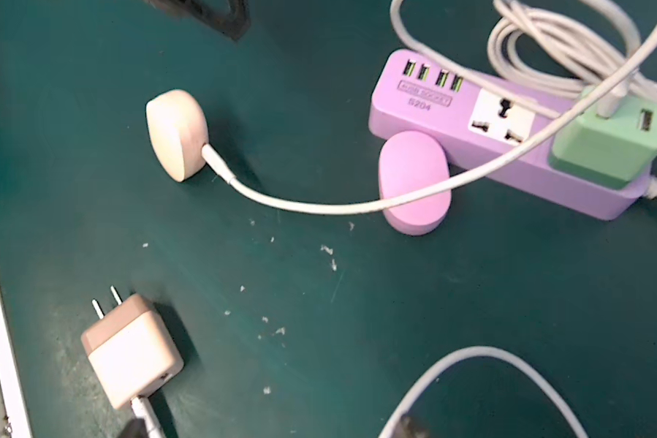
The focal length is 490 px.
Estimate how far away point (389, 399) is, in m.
0.27
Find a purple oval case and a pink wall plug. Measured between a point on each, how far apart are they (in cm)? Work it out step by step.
Purple oval case: pixel (413, 181), depth ≈ 30.2 cm
Pink wall plug: pixel (131, 360), depth ≈ 27.7 cm
Gap across the image ≈ 19.1 cm
Depth gap = 30.2 − 27.7 = 2.5 cm
Total distance = √(gap across the image² + depth gap²) = √(19.1² + 2.5²) = 19.3 cm
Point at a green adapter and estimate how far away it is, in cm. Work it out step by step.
Location: (610, 141)
Opposite edges: (596, 183), (625, 97)
Apparent size = √((625 − 596)² + (183 − 97)²) = 91 px
Physical size ≈ 4.6 cm
Distance from the camera = focal length × physical size ÷ apparent size = 490 × 4.6 ÷ 91 = 24.8 cm
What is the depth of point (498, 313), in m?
0.29
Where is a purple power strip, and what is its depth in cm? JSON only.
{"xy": [500, 131], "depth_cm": 30.3}
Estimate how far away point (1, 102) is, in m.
0.41
